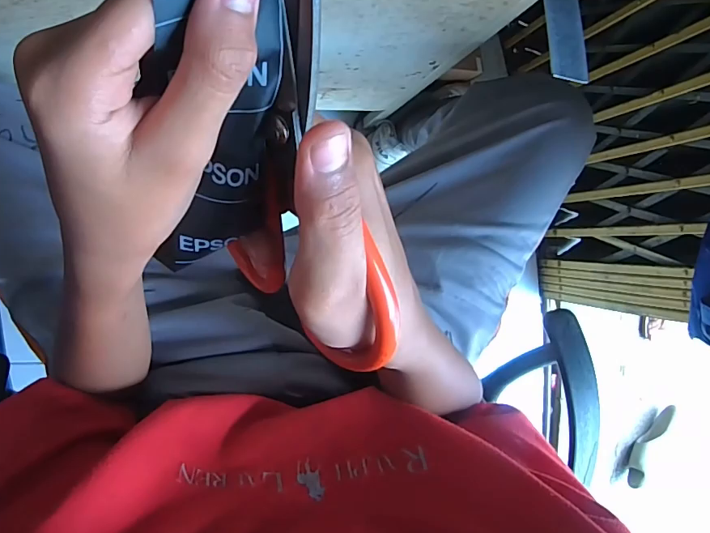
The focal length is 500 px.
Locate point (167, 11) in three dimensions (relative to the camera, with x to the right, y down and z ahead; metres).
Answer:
(-0.047, -0.066, 0.110)

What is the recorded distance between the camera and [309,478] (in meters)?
0.300

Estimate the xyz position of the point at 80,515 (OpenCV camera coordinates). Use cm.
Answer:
(-12.5, 12.8, 19.5)

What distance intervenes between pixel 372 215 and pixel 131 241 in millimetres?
88

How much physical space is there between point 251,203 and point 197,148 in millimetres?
53

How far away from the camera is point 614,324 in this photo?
3.921 feet

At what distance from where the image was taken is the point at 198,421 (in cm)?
31.0

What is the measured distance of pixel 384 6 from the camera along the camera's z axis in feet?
1.376

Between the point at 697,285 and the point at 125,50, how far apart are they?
2.332 ft

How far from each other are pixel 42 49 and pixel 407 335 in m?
0.189

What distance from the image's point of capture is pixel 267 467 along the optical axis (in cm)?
30.2

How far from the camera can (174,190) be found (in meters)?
0.145

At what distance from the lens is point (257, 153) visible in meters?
0.167

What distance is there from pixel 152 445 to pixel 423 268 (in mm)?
279

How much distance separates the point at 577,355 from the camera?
47.5 cm

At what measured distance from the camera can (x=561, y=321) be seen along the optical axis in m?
0.489

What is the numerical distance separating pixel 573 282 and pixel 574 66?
0.818 m

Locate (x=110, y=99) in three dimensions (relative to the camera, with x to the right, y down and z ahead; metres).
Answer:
(-0.064, -0.044, 0.116)
